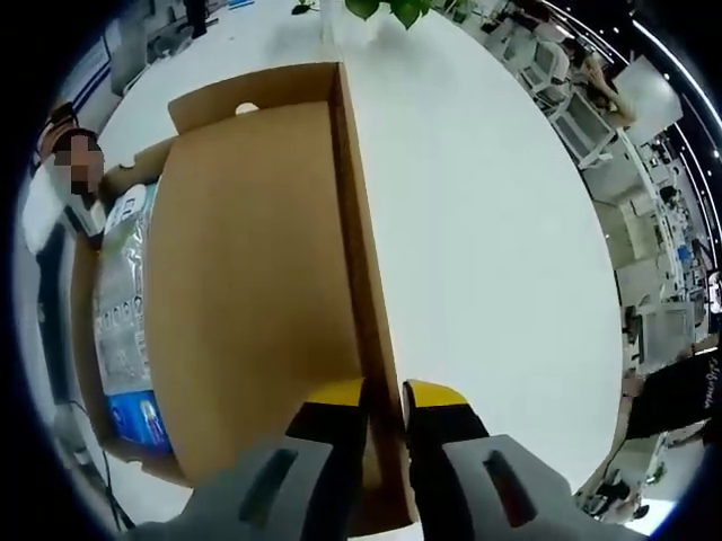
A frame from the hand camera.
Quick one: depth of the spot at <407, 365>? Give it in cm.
20.8 centimetres
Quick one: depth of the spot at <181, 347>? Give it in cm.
12.8 centimetres
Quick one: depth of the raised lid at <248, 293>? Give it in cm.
14.2 centimetres
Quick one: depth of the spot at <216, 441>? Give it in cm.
11.6 centimetres
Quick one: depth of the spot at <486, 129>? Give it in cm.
31.9 centimetres
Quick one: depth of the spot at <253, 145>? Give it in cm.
16.2 centimetres
